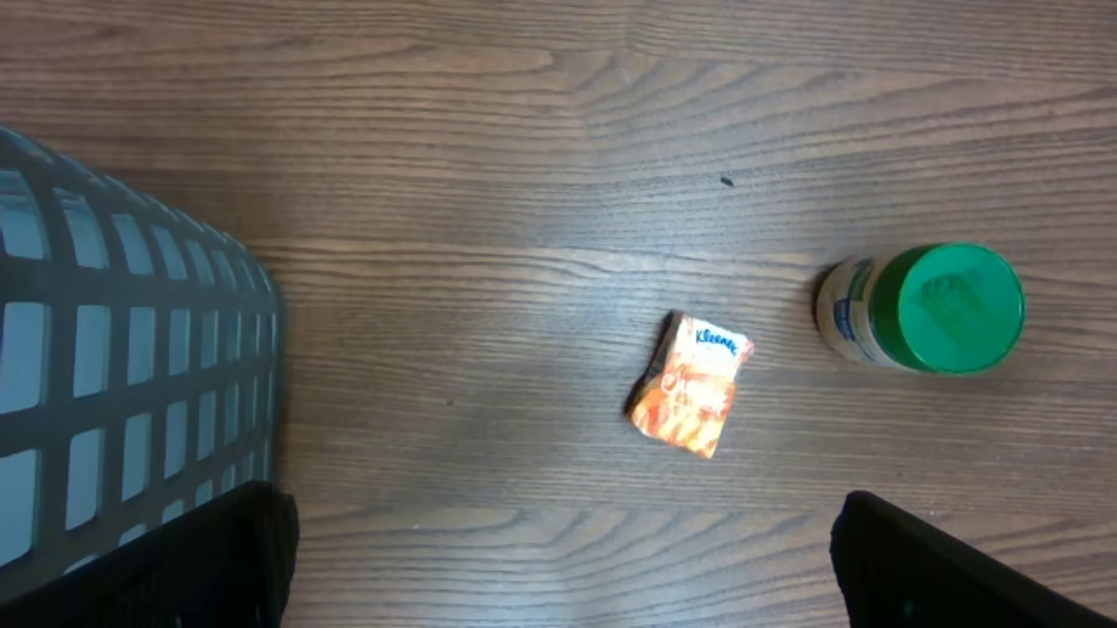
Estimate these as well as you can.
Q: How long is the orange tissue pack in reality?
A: roughly 7.2 centimetres
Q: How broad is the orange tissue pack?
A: roughly 5.0 centimetres
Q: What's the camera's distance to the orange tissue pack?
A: roughly 32.4 centimetres
